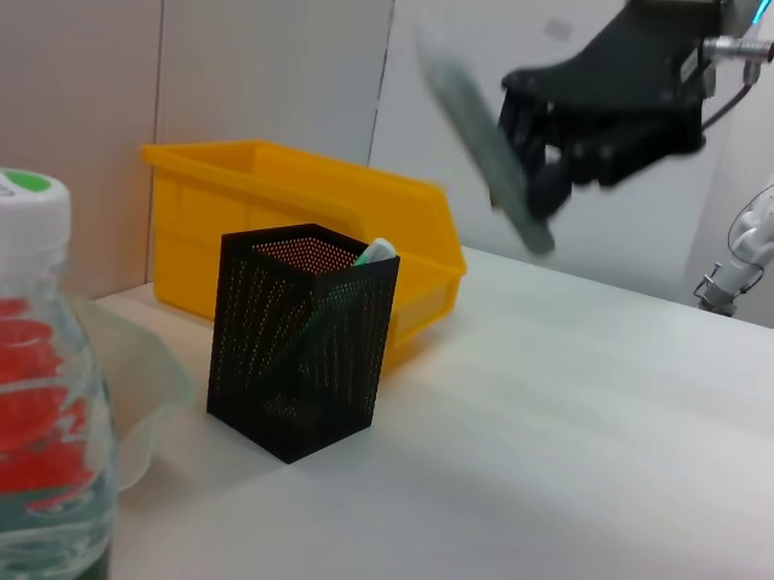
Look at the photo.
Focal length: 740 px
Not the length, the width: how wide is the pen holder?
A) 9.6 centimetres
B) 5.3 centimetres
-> A
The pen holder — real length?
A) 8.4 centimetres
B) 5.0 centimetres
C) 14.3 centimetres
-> C
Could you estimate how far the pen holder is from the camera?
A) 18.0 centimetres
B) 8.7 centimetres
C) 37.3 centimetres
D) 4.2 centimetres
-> C
